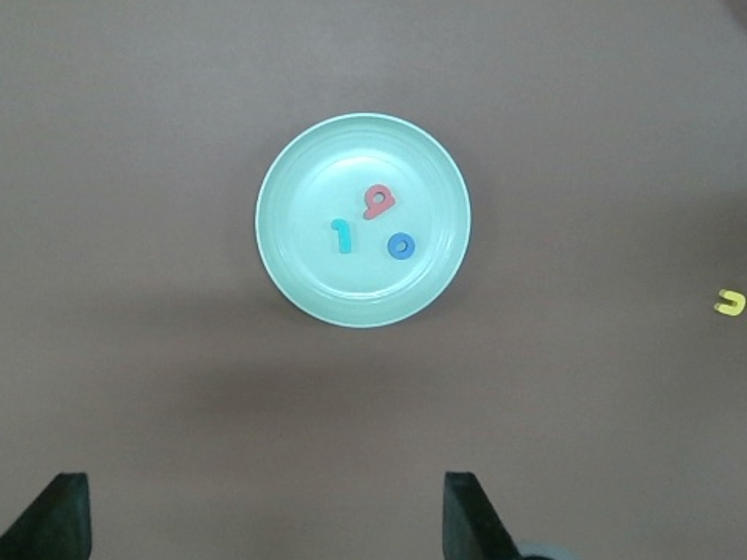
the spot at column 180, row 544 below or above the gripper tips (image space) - Below
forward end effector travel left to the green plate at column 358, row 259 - 0.413 m
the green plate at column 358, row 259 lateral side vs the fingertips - Right
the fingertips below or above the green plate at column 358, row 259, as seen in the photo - Below
